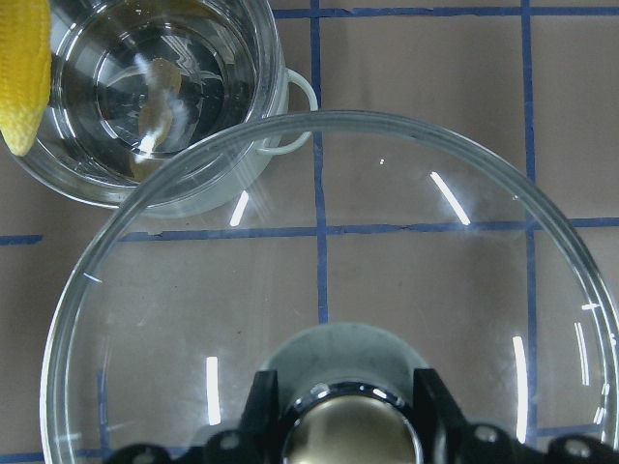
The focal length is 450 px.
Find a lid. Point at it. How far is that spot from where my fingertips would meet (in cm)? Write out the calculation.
Where the fingertips would meet: at (344, 393), depth ≈ 16.0 cm
Lid: at (397, 227), depth ≈ 50.5 cm
Forward = object depth - fingertip depth = 50.5 - 16.0 = 34.5 cm
Right of the fingertips ≈ 8.4 cm
Down from the fingertips ≈ -6.3 cm
Total distance = √(forward² + right² + down²) = √(34.5² + 8.4² + (-6.3)²) = 36.1 cm
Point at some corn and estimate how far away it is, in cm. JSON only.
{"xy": [24, 18], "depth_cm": 30.1}
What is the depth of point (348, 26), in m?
0.499
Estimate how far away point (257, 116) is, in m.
0.372
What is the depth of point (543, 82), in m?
0.508
